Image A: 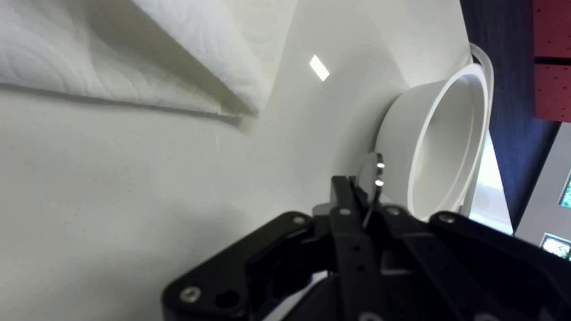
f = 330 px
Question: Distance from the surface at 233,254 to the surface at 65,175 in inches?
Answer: 3.4 inches

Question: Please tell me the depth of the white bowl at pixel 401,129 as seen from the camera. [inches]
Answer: 10.0 inches

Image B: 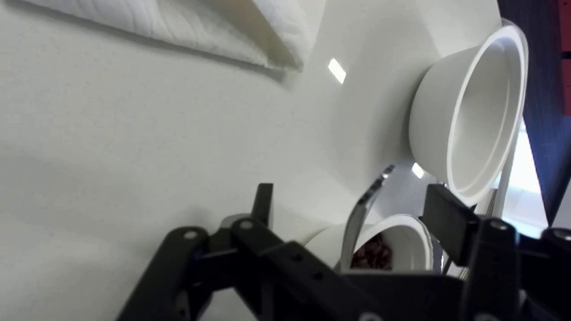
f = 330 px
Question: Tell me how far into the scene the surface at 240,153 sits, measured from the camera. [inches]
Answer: 7.4 inches

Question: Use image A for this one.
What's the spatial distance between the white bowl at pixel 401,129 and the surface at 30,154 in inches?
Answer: 9.0 inches

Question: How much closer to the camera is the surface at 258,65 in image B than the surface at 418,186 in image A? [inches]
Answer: 6.6 inches

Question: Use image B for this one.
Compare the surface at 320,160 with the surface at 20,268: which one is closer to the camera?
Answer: the surface at 20,268

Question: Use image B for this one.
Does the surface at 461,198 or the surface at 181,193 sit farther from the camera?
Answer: the surface at 461,198

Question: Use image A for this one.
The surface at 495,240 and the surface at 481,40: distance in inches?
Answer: 125.2 inches

